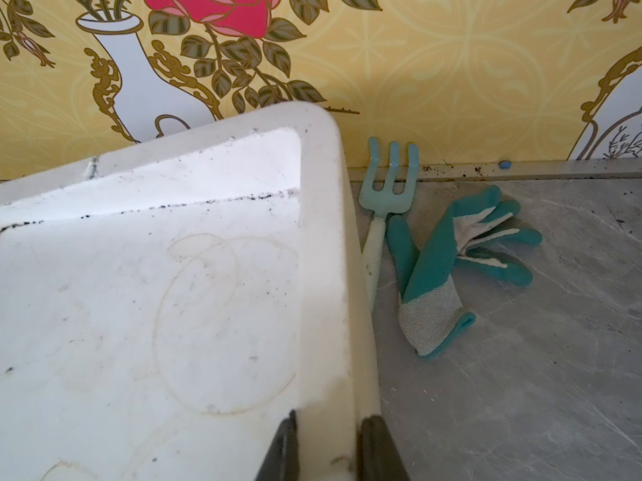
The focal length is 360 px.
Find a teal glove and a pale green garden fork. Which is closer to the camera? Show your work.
Teal glove: pixel (472, 225), depth ≈ 37.0 cm
Pale green garden fork: pixel (383, 203), depth ≈ 43.1 cm
Depths: 37.0 < 43.1
Answer: teal glove
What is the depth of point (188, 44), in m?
0.365
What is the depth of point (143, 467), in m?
0.123
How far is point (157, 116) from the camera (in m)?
0.448
